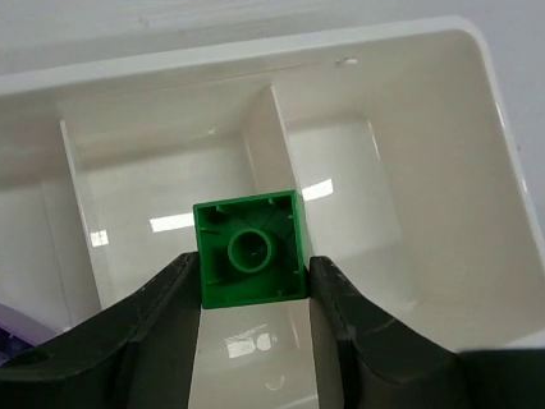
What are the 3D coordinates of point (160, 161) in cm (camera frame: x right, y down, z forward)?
(-5.8, -2.2, 26.2)

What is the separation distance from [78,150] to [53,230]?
1.77 inches

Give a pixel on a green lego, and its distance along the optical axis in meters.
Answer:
[251,249], 0.151 meters

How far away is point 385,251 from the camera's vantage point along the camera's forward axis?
0.286 meters

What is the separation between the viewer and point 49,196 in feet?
0.812

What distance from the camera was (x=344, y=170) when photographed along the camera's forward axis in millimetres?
287

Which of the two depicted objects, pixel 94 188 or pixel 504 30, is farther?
pixel 504 30

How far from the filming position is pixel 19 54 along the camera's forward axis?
25.7cm

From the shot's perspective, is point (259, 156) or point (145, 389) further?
point (259, 156)

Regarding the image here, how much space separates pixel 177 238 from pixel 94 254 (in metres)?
0.071

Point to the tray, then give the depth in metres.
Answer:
(507, 171), 0.209 metres

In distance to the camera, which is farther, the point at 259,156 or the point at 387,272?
the point at 387,272

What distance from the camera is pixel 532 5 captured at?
344mm

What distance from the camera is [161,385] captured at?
0.095 meters

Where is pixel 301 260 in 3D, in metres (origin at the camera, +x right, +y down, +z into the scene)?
(0.008, 0.016, 0.143)

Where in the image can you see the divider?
[278, 147]

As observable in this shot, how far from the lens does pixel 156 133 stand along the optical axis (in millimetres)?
236

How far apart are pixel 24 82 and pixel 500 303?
21.3cm

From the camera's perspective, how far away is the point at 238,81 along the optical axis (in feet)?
0.666
